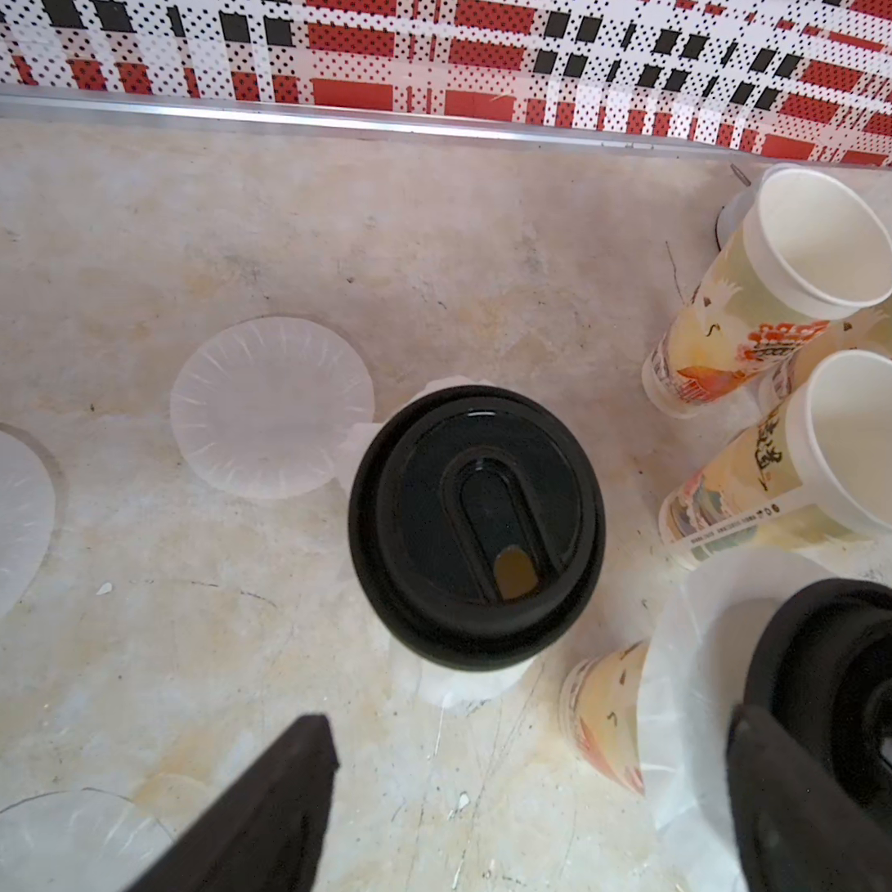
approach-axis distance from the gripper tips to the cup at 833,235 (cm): 27.9
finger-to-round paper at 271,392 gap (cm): 31.7
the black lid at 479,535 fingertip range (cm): 8.2
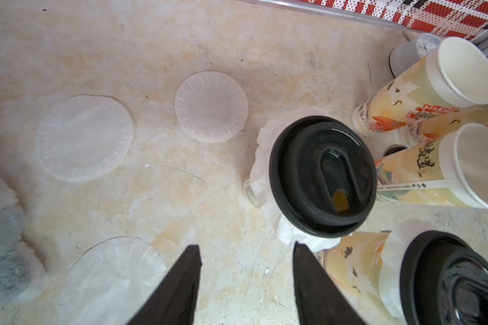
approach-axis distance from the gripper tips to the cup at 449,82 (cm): 18.1
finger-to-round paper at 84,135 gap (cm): 30.2
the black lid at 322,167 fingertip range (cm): 8.8
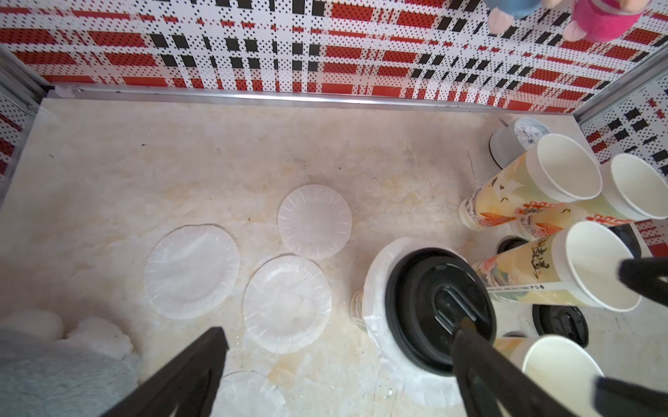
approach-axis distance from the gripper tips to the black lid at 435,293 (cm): 6.8
